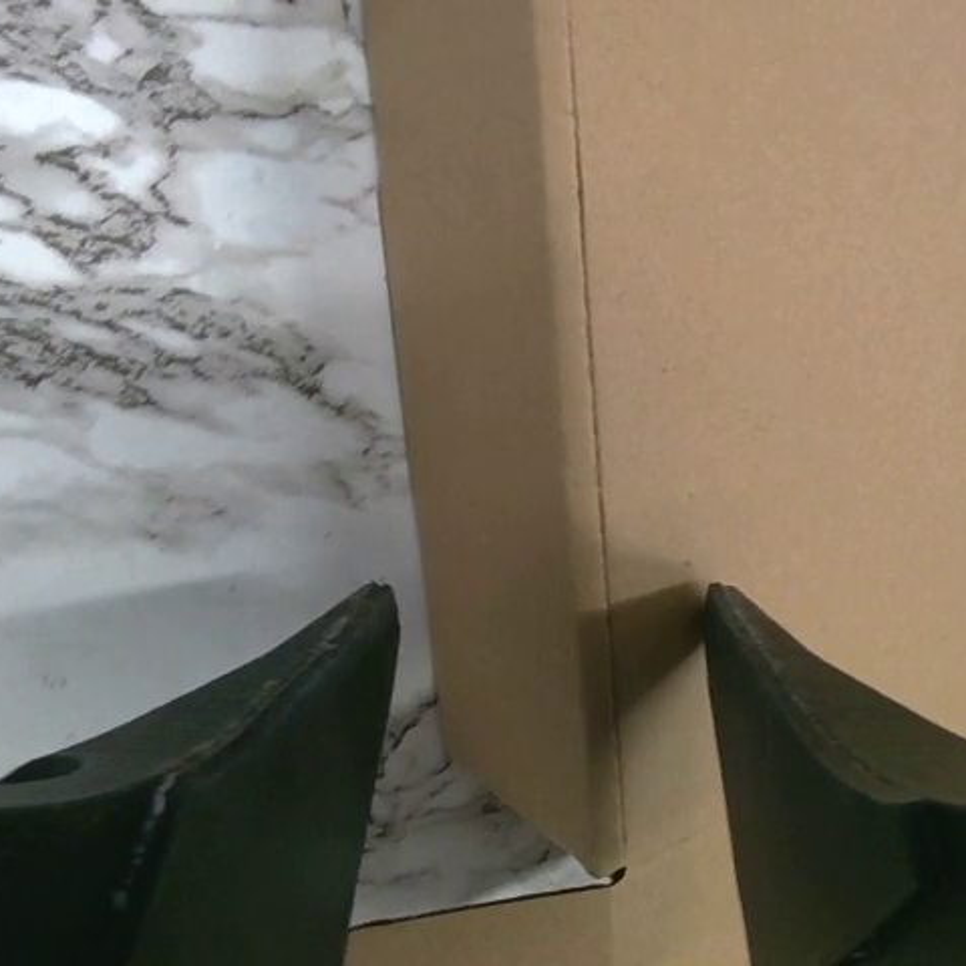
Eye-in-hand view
axial distance tip to the box at (822, 242) = 5.4 centimeters
the box at (822, 242) horizontal side vs hand = Right
